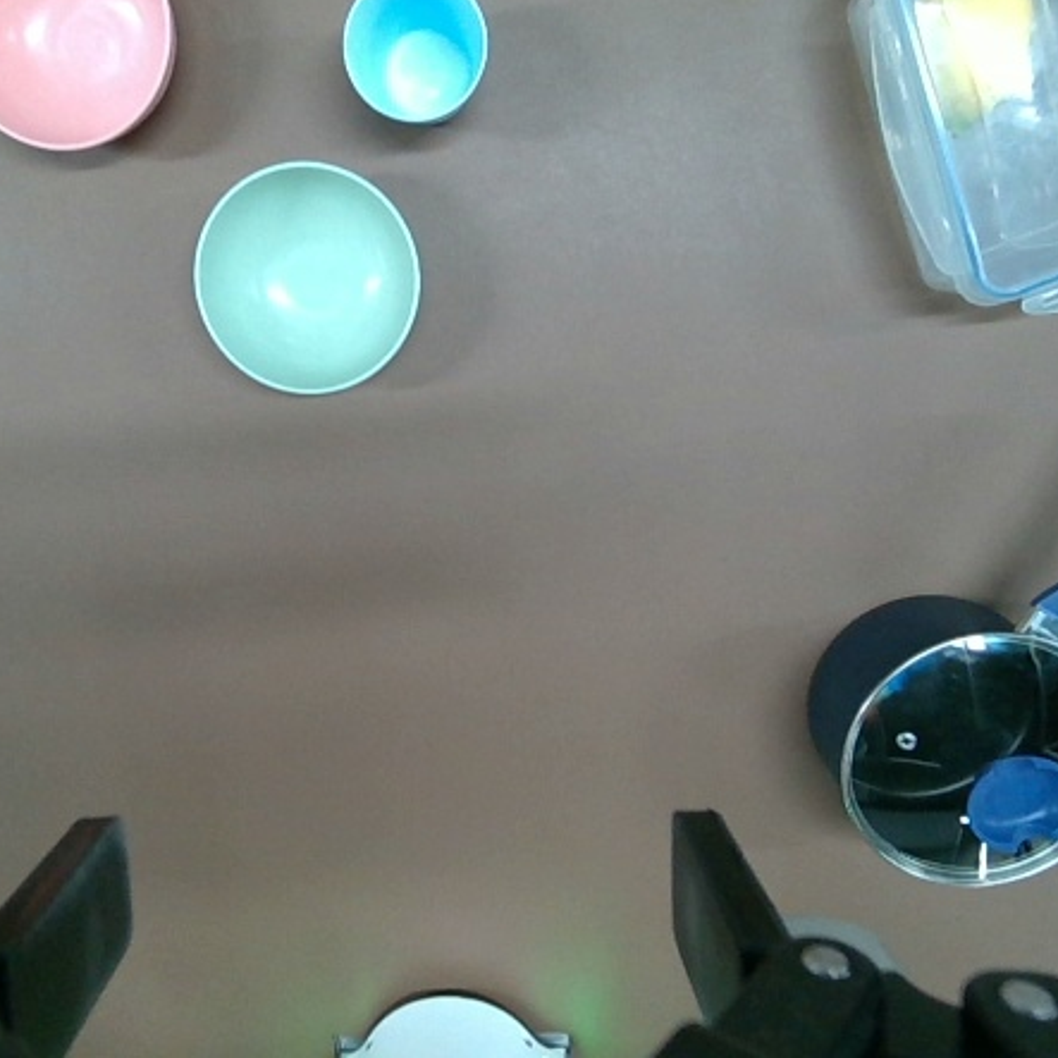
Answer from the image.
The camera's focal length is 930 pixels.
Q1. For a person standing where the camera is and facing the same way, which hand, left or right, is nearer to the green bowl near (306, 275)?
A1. Left.

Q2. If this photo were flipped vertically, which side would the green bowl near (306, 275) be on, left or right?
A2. Left.

